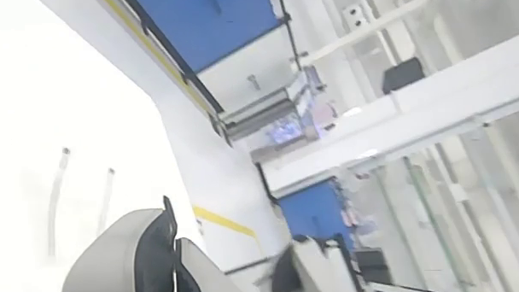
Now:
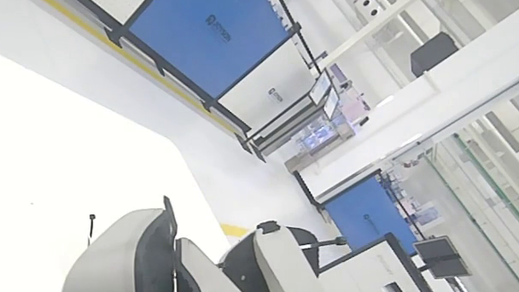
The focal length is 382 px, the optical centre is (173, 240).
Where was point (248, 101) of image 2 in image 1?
[227, 82]
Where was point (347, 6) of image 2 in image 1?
[335, 10]
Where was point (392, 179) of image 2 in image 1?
[343, 188]
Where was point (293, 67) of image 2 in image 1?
[276, 57]
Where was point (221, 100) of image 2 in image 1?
[200, 75]
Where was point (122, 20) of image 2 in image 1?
out of view
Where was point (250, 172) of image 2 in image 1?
[217, 155]
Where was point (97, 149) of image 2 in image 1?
[79, 86]
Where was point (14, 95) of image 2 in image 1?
out of view
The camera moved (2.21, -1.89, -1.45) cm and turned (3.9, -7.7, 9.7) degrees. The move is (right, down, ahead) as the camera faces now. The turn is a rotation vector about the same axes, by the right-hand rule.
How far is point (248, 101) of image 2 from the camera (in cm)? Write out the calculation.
Match in image 1: (227, 82)
Lens distortion: small
Corrected for the turn = (227, 82) rotated by (-3.9, 7.7, -9.7) degrees = (253, 97)
Shift in x = 253 - 248 = 5 px, too small to triangulate
Estimated depth ≈ 343.7 cm
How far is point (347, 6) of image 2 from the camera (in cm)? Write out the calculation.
Match in image 1: (335, 10)
Lens distortion: small
Corrected for the turn = (335, 10) rotated by (-3.9, 7.7, -9.7) degrees = (350, 3)
Shift in x = 350 - 347 = 3 px, too small to triangulate
Estimated depth ≈ 472.8 cm
